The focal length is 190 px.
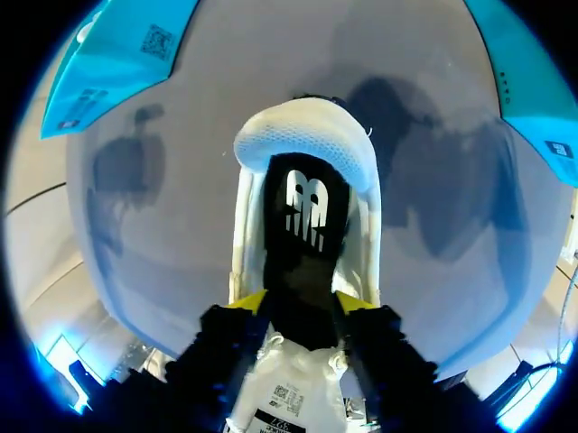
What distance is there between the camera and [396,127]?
13.9cm

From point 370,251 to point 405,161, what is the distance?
11.1 cm

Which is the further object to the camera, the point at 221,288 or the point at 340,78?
the point at 221,288

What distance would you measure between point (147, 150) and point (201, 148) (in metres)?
0.09

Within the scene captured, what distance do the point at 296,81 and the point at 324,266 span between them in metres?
0.16

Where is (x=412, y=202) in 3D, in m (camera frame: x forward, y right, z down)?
(0.160, 0.105, -0.018)

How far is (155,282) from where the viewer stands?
0.787 ft

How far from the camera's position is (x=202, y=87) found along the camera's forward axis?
0.14 metres

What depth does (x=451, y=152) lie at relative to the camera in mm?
137

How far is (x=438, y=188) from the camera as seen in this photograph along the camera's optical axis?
15.2 cm

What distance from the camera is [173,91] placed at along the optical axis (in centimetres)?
14.0

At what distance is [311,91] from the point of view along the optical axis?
13.7 centimetres

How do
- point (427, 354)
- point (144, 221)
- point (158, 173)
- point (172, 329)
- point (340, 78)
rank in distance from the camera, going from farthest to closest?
point (172, 329), point (427, 354), point (144, 221), point (158, 173), point (340, 78)

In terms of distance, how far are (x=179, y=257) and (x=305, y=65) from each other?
263 millimetres

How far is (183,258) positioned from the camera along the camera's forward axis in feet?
0.69

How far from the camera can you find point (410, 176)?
152 millimetres

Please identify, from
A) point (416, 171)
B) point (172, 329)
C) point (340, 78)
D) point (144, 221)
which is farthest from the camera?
point (172, 329)

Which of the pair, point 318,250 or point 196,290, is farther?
point 196,290

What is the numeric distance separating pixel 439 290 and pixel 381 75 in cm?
25.8

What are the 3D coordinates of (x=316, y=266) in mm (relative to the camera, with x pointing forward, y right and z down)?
(147, 12, 35)

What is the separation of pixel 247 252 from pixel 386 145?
14.2 cm

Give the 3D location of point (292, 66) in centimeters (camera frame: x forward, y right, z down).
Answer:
(12.9, -0.9, -14.0)
